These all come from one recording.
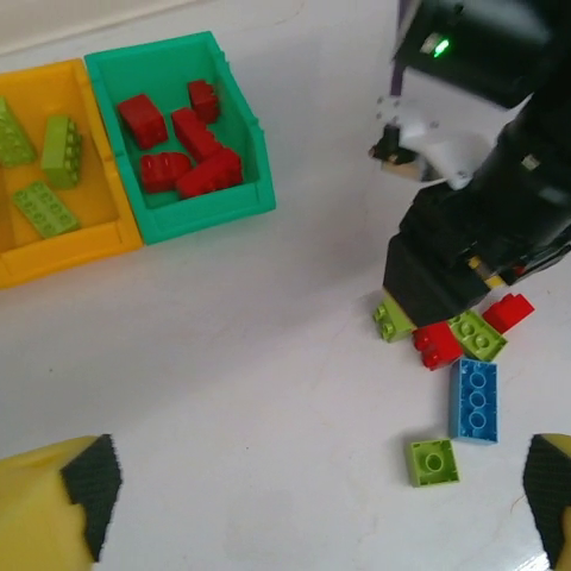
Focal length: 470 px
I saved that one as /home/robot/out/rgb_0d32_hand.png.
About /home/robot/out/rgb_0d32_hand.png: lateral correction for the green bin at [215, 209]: left
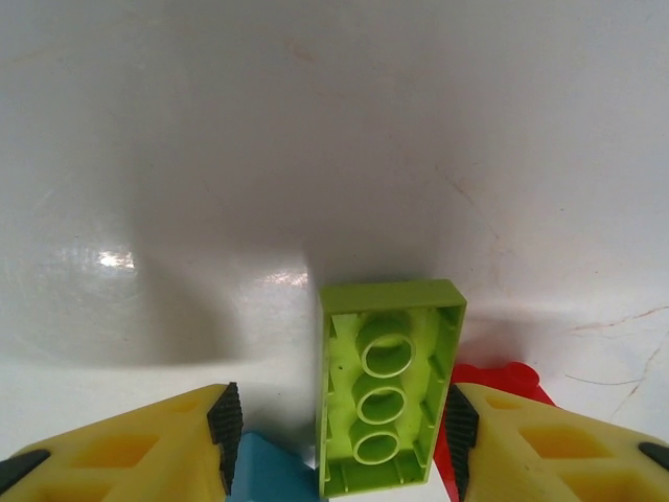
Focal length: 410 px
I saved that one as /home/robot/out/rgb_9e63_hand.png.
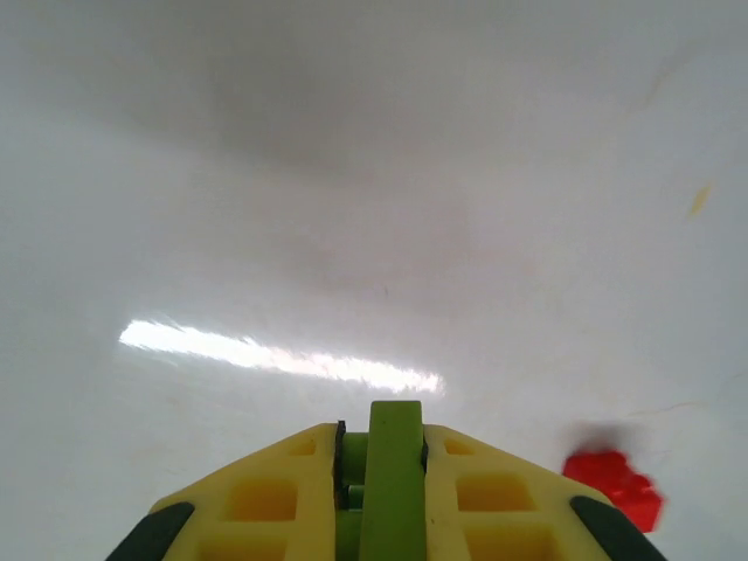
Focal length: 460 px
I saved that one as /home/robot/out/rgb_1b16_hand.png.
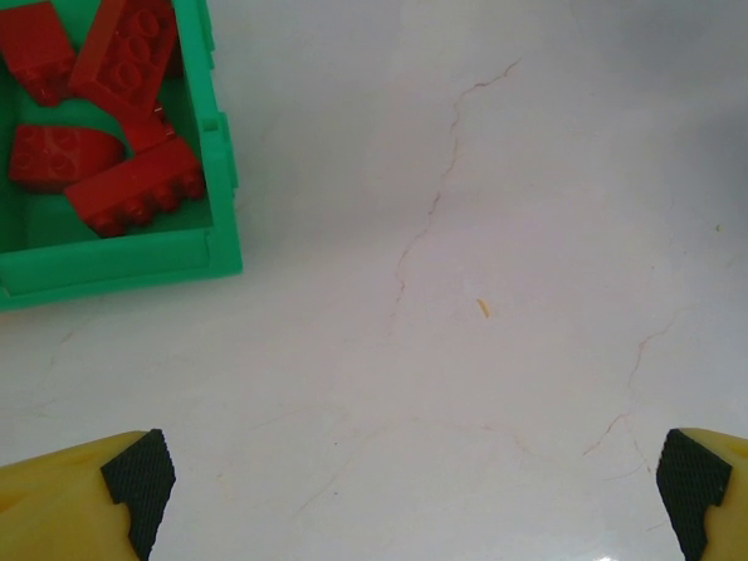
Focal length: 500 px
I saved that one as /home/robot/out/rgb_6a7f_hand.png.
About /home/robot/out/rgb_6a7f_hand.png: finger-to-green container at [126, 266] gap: 20.1 centimeters
